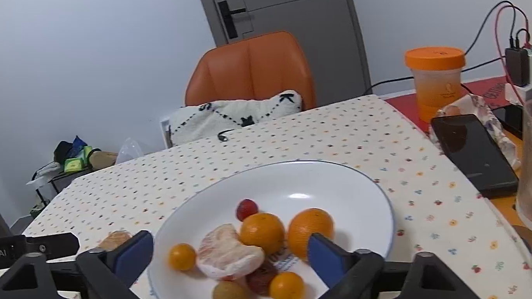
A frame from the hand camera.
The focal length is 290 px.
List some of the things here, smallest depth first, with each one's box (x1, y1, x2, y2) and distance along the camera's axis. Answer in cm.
- orange fruit: [287, 208, 334, 260], 20.6 cm
- peeled pomelo piece: [196, 224, 265, 280], 21.9 cm
- orange fruit: [239, 213, 285, 255], 22.6 cm
- orange fruit: [168, 243, 196, 271], 23.1 cm
- red grape: [236, 199, 259, 222], 28.0 cm
- plastic cup with orange lid: [405, 47, 465, 122], 31.0 cm
- orange leather chair: [185, 31, 316, 110], 92.9 cm
- white patterned cloth: [169, 90, 302, 146], 93.8 cm

